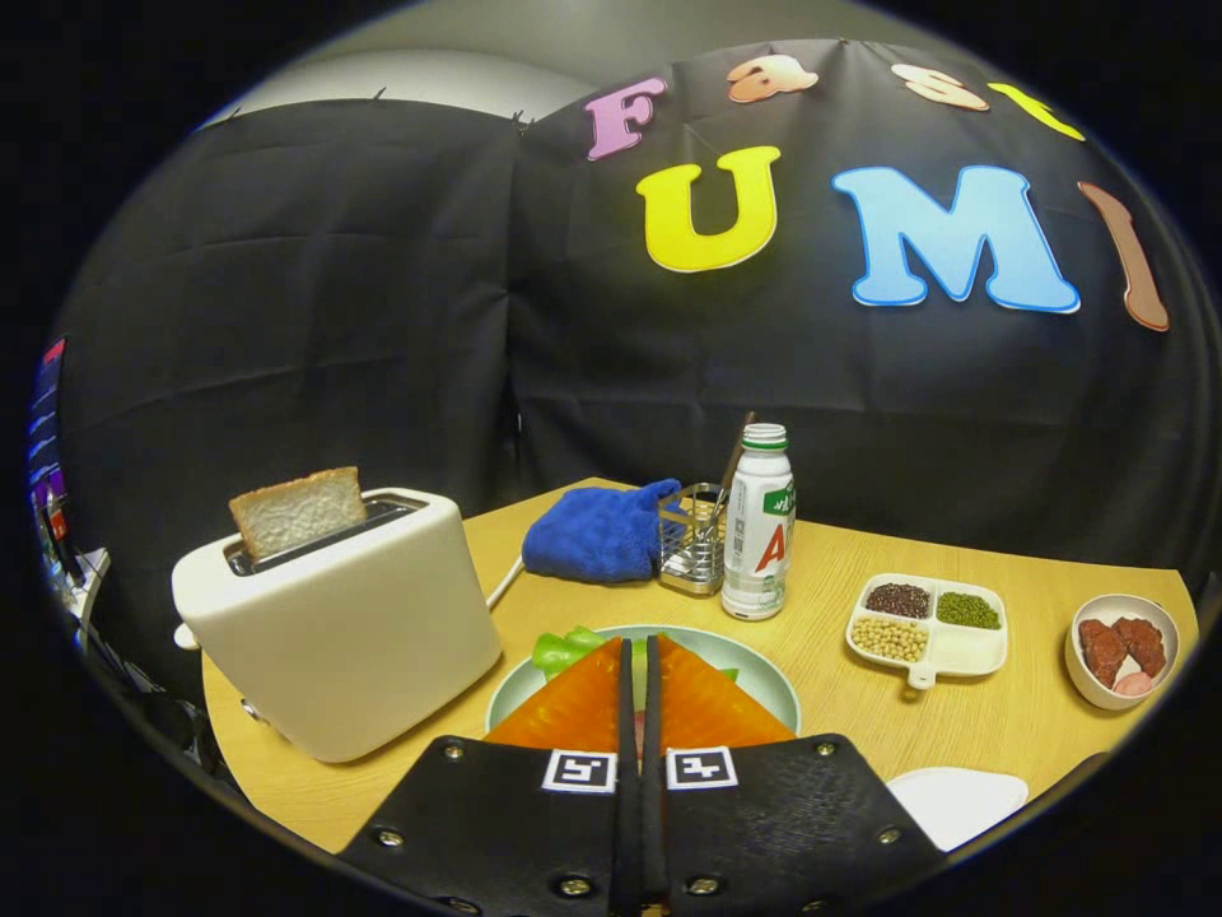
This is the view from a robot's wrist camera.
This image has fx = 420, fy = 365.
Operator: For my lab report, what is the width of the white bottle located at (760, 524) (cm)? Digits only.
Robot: 5.9
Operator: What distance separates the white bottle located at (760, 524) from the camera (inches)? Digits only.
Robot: 13.4
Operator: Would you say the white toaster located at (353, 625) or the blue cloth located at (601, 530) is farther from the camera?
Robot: blue cloth
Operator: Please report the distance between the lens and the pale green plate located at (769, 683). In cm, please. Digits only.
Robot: 24.9
